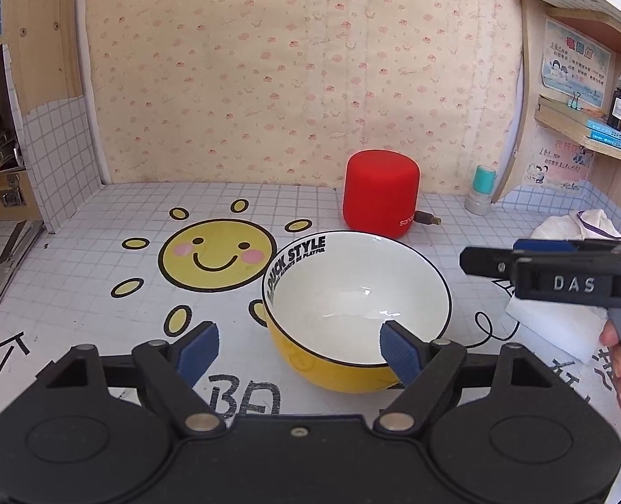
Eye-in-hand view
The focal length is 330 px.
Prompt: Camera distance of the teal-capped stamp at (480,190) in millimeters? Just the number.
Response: 399

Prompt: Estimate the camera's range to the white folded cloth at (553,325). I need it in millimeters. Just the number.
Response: 245

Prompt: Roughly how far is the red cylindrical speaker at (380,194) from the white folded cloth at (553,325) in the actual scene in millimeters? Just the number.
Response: 218

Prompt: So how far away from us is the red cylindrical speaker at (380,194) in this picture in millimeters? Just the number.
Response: 315

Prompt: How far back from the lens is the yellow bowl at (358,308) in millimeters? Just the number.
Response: 246

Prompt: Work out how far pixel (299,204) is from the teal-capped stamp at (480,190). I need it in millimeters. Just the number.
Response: 245

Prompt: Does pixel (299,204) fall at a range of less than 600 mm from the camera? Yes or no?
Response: Yes

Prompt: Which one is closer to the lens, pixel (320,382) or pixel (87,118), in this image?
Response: pixel (320,382)

